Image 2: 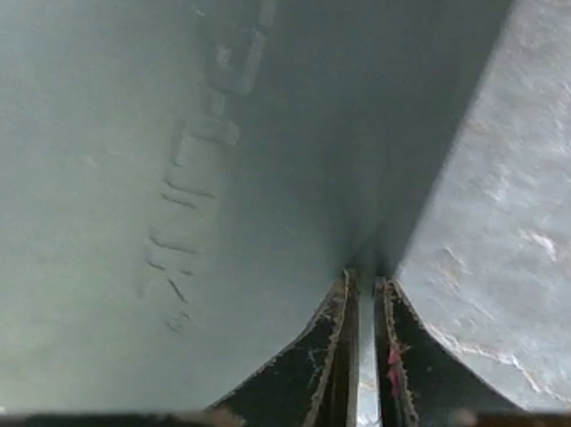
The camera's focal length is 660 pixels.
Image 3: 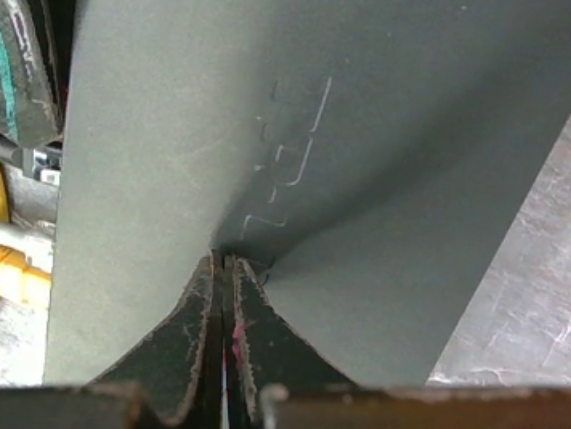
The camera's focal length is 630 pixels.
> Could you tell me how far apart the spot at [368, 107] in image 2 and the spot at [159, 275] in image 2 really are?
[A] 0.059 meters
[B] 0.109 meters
[A]
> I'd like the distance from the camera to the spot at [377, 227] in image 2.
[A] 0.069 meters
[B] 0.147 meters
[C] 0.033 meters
[B]
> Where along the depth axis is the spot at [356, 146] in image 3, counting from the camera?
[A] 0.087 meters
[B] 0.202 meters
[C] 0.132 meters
[C]
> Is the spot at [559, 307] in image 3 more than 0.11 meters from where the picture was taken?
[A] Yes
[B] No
[A]
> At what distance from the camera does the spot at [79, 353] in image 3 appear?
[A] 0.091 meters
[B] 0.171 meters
[B]
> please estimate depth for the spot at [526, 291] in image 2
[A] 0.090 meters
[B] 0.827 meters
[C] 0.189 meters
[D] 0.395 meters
[C]
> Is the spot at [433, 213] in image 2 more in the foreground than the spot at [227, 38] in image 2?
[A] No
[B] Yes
[A]
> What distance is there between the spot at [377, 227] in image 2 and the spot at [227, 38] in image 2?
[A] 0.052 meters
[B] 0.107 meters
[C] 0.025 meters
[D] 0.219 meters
[A]
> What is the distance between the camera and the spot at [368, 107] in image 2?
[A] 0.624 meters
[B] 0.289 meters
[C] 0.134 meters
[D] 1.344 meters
[C]
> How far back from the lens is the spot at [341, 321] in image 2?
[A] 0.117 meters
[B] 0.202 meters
[A]
